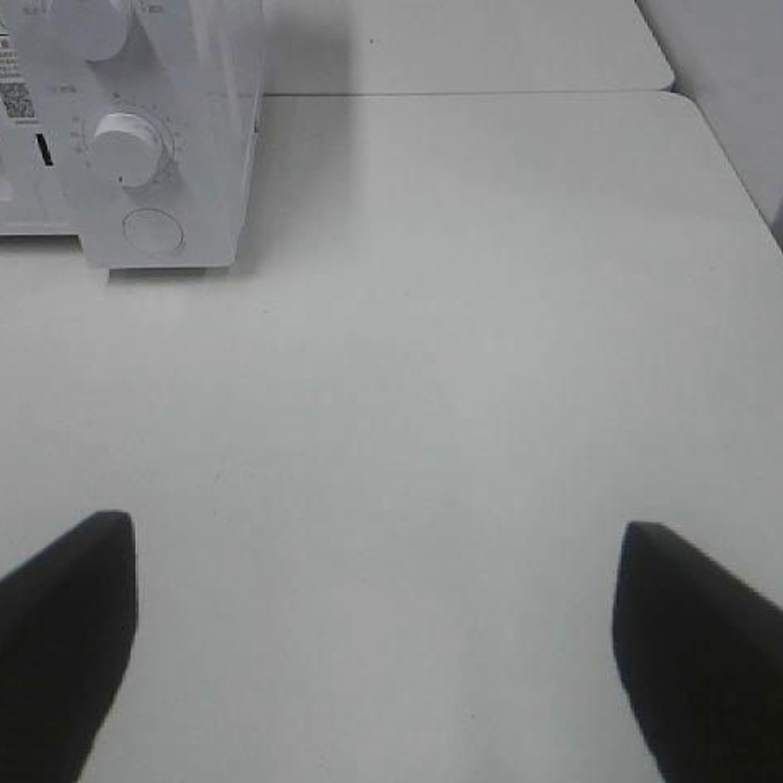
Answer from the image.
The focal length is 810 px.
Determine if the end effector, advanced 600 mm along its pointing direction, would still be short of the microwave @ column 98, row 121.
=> nope
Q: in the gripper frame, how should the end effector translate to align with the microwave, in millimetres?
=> Just 145 mm left and 36 mm up.
